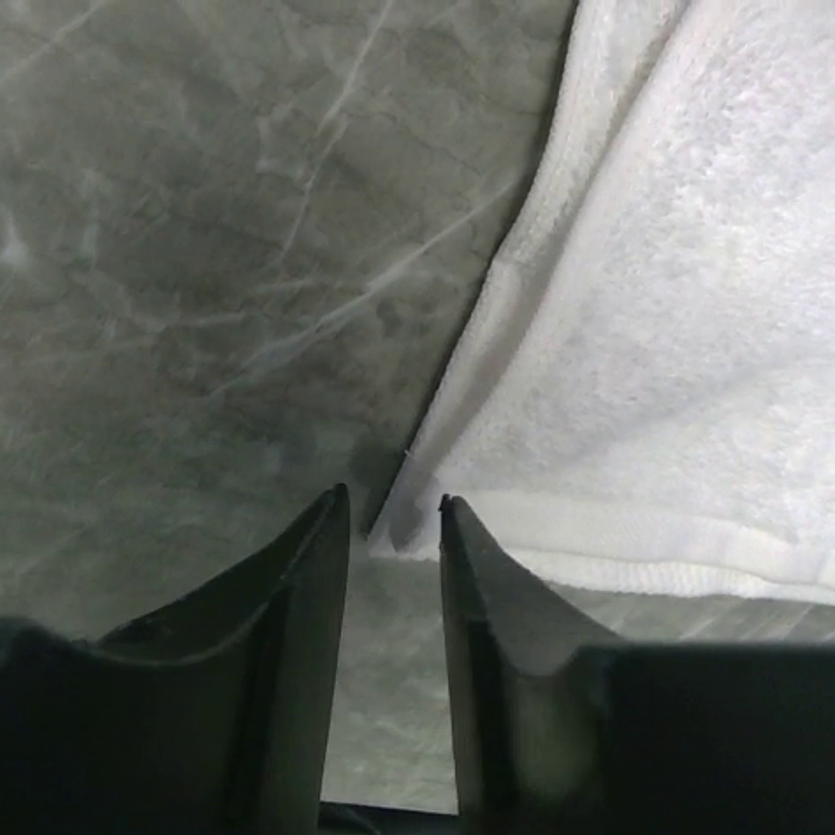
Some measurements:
Does the white towel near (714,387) lie left or right of the jaws?
A. right
B. left
A. right

How deep is the white towel relative to the fingertips, in the gripper's pointing direction?
A. 0.078 m
B. 0.045 m
B. 0.045 m

